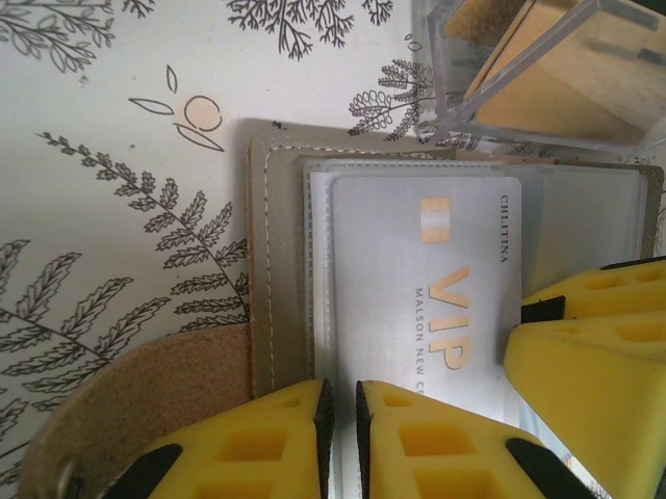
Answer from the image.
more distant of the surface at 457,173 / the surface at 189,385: surface at 457,173
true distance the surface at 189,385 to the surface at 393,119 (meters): 0.08
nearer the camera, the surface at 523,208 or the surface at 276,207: surface at 276,207
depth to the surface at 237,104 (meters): 0.09
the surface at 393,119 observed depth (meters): 0.11
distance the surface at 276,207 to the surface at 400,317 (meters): 0.04
